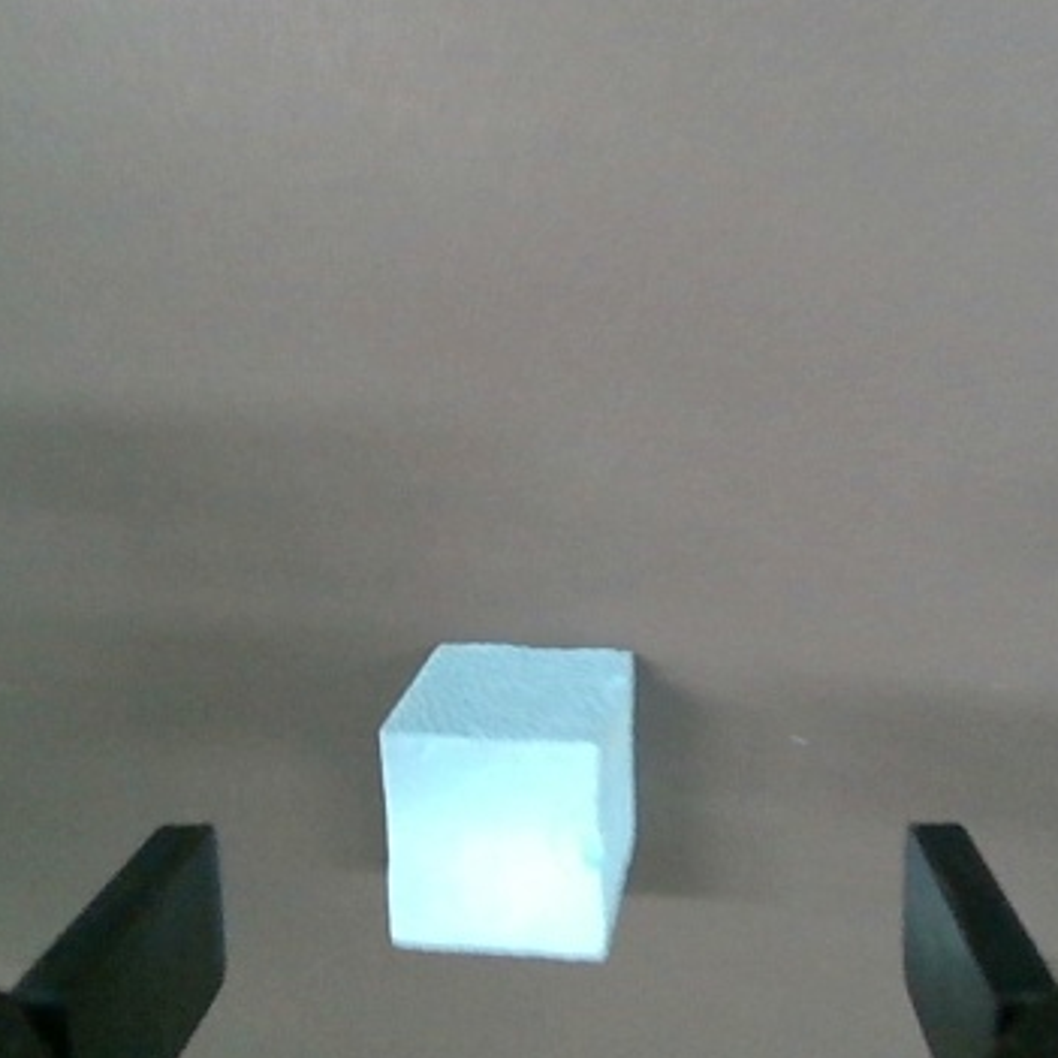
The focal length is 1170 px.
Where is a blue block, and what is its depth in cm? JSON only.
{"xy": [507, 800], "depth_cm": 28.9}
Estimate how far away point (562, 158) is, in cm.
31.5
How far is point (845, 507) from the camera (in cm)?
32.9
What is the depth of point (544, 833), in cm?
29.0
